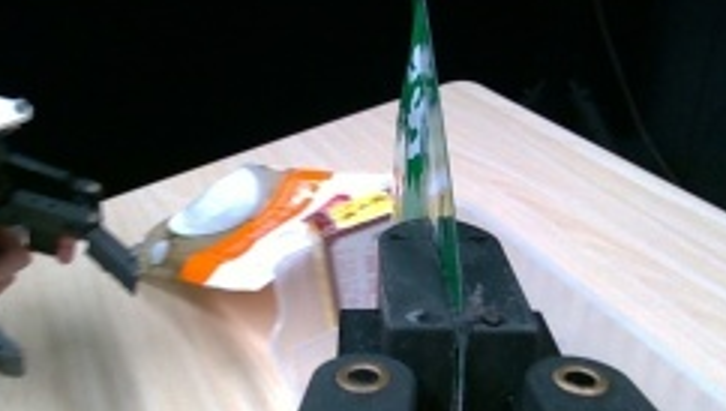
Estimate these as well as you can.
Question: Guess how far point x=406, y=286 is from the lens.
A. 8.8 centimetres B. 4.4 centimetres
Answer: A.

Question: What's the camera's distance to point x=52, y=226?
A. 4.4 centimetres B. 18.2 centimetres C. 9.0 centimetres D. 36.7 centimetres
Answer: D.

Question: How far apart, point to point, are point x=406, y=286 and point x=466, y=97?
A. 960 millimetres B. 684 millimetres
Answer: B.

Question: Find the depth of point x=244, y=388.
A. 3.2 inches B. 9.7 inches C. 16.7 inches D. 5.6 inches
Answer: C.

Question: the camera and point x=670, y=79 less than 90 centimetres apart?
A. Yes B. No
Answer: B.

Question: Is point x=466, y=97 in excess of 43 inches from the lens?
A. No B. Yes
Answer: A.

